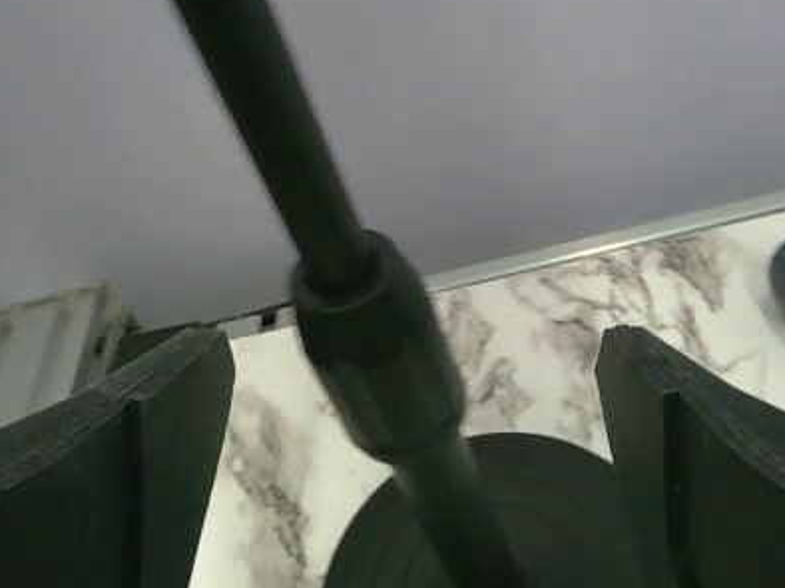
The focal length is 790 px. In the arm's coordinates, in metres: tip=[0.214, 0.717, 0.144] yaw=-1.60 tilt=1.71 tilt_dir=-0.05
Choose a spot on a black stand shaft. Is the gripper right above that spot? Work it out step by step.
Black stand shaft: at (367, 321)
Going straight down, the gripper lands at: (413, 349)
Offset right in the image ≈ -0.002 m
Offset up in the image ≈ -0.014 m, after correcting for the viewing angle (in raw pixels, the point is above the landing spot)
Image right, in the arm's axes = (cos(yaw), sin(yaw)) = (cos(-1.60), sin(-1.60)) = (-0.029, -1.000)
Image up, in the arm's axes = (-sin(yaw), cos(yaw)) = (1.000, -0.029)
Move = offset right × image right + offset up × image up = -0.002 × (-0.029, -1.000) + (-0.014) × (1.000, -0.029) = (-0.014, 0.002) m
Target = tip + move = (0.214, 0.717) + (-0.014, 0.002) = (0.200, 0.719) m
Distance to move = √((-0.014)² + 0.002²) = 0.014 m
Lined up (within 0.02 m)? 0.014 < 0.02, so yes
